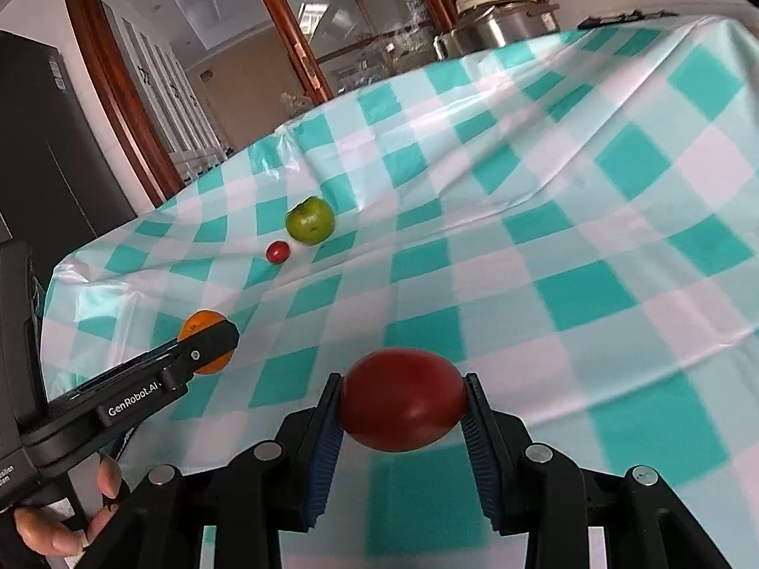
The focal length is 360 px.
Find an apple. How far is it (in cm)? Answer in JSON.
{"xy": [311, 220], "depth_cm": 45.4}
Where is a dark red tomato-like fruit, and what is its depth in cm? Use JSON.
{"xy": [402, 397], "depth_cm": 10.3}
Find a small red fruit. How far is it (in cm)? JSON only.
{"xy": [278, 252], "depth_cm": 47.4}
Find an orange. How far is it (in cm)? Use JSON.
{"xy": [203, 317], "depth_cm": 20.7}
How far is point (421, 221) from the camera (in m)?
0.407
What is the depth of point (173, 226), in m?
0.523
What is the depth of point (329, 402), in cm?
10.6
